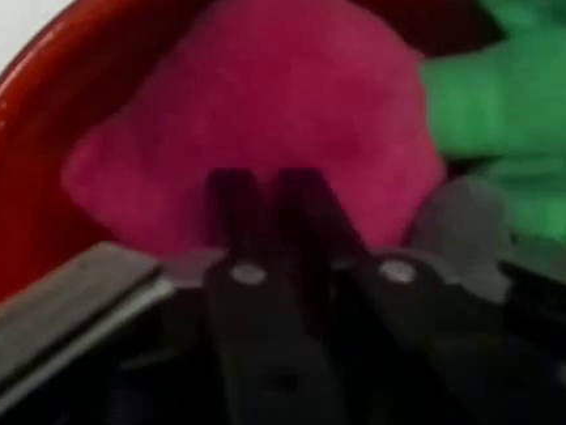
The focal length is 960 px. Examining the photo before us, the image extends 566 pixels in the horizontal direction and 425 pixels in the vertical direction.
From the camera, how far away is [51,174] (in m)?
0.198

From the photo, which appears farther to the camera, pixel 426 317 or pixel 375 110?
pixel 375 110

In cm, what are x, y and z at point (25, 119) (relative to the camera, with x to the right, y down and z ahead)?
(-5.0, -1.8, 18.1)

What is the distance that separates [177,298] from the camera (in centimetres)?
12.5

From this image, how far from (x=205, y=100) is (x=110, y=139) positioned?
21 millimetres

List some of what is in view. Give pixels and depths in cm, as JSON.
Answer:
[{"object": "tulip plush toy", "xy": [288, 84], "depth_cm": 17.6}]

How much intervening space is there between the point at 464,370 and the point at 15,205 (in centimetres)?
11.4

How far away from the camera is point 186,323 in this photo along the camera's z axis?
0.409ft

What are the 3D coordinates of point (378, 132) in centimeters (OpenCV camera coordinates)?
(1.7, -1.4, 17.7)

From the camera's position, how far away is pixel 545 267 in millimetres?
133

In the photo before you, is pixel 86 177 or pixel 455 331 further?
pixel 86 177

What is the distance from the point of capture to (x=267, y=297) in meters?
0.122

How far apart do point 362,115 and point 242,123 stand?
0.021 m

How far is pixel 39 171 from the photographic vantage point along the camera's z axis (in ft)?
0.642

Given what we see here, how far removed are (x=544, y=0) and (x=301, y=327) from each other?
4.19 inches

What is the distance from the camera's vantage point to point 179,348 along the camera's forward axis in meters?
0.122

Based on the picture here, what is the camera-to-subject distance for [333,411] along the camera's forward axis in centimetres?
9.7
